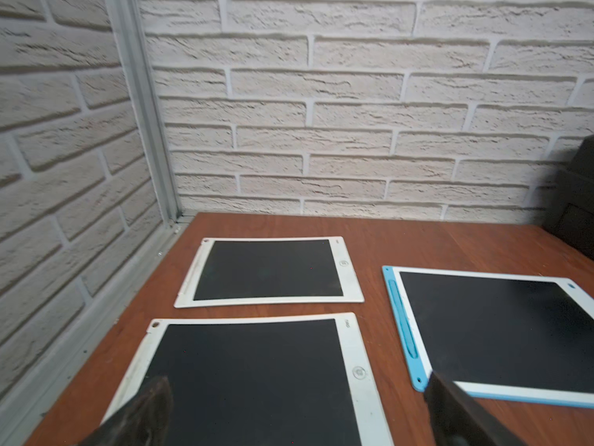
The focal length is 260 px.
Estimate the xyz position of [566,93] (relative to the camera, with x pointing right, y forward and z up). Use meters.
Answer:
(0.467, 0.460, 0.209)

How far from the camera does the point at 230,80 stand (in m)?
0.506

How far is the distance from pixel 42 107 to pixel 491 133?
26.60 inches

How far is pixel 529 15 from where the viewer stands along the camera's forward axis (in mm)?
419

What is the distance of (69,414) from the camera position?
24.7 cm

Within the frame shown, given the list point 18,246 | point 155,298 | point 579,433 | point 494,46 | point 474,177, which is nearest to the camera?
point 579,433

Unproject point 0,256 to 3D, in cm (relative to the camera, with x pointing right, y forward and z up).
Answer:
(-29.4, 26.6, -3.2)

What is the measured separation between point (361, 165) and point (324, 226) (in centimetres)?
14.2

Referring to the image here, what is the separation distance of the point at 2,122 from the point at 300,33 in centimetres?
41.1

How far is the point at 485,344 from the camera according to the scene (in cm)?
29.7

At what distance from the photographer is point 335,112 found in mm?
513

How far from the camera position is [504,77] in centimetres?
45.8

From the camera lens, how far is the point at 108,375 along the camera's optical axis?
0.911 ft

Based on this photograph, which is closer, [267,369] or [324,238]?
[267,369]

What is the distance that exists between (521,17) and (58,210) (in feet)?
2.312

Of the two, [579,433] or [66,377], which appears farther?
[66,377]

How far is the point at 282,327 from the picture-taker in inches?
12.59

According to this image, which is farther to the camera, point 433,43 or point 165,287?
point 433,43

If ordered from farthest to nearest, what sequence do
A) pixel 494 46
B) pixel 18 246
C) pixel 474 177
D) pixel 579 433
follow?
1. pixel 474 177
2. pixel 494 46
3. pixel 18 246
4. pixel 579 433

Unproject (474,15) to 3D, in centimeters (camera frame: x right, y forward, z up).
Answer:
(28.0, 42.6, 30.4)

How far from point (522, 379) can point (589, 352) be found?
0.102 metres

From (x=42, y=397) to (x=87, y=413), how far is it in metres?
0.092

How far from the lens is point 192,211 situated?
2.019ft
